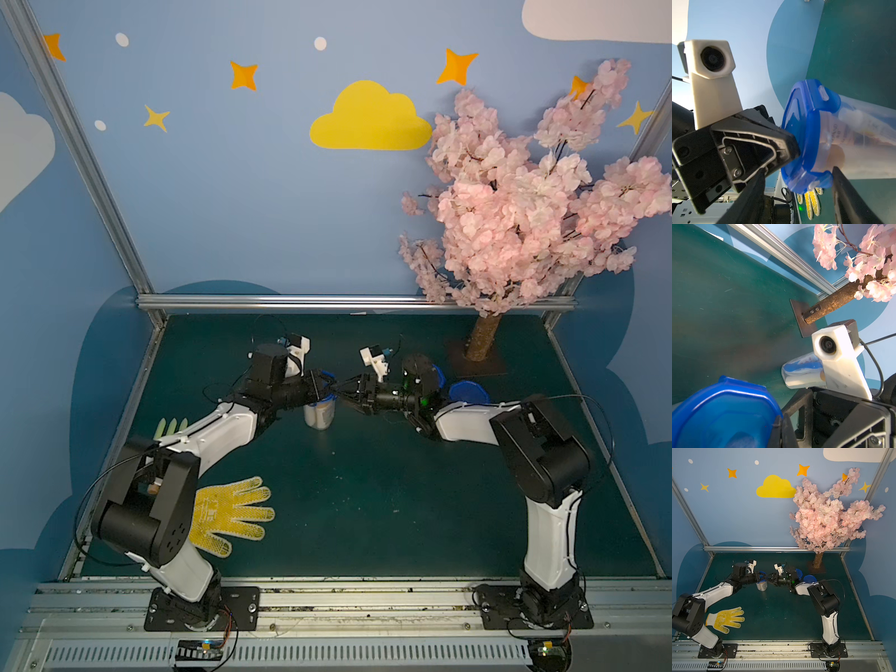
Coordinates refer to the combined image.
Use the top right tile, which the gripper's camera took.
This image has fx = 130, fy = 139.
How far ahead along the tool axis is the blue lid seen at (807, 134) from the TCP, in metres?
0.006 metres
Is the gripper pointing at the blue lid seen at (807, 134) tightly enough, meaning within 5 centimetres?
Yes
